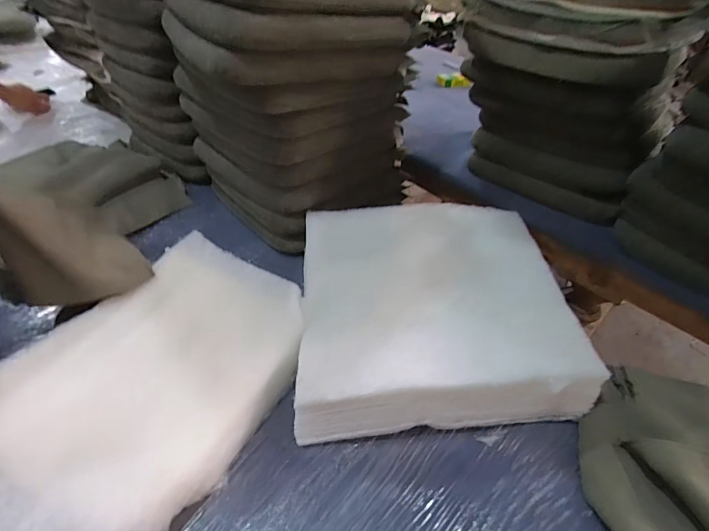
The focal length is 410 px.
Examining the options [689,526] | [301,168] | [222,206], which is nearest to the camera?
[689,526]

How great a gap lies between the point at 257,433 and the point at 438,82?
154.5cm

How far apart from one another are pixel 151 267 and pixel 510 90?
0.921 meters

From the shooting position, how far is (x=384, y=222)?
1014 millimetres

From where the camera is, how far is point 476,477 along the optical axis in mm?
665

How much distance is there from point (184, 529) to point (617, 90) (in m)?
1.096

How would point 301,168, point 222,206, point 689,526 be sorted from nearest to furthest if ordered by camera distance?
point 689,526 → point 301,168 → point 222,206

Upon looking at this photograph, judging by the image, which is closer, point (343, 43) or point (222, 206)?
point (343, 43)

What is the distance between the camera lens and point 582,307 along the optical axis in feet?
3.674

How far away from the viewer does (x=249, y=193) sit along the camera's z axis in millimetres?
1045

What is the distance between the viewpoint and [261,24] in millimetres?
694

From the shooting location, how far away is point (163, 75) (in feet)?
3.590

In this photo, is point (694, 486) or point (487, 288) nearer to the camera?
point (694, 486)

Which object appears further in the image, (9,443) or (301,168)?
(301,168)

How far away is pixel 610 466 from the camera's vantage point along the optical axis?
0.672 metres

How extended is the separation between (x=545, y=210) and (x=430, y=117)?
0.665 metres

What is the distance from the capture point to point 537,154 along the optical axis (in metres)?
1.017

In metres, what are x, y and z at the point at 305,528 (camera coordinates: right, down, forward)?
(-0.070, 0.394, 0.629)

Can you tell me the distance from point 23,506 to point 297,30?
2.666ft

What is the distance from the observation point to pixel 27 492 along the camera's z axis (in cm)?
60.0

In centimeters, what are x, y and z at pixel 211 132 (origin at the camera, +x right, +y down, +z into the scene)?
(-35.3, -33.7, 105.5)

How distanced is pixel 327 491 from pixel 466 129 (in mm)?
1140

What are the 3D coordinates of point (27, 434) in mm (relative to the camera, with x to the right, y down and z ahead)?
(-481, 250, 660)
